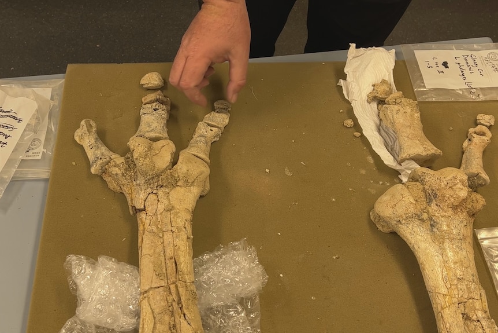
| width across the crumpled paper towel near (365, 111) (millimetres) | 64 |
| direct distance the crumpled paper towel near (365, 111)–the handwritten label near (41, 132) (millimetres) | 445 |
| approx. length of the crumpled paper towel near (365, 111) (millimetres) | 204 |
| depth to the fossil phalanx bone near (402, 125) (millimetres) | 859 |
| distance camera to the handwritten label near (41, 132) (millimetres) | 898 |
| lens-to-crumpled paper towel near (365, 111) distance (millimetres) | 905 |
